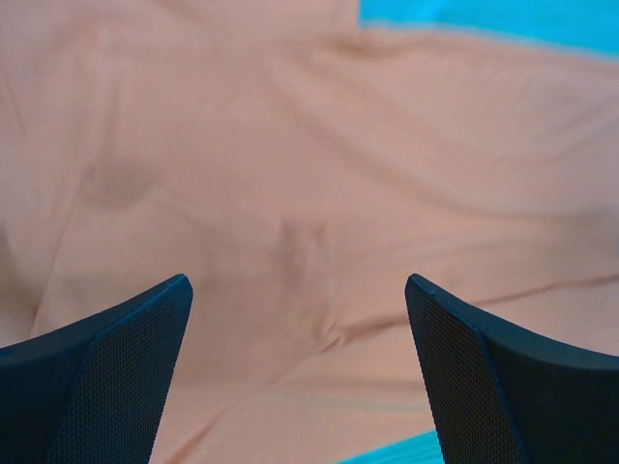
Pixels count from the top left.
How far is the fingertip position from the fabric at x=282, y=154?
The gap is 127mm.
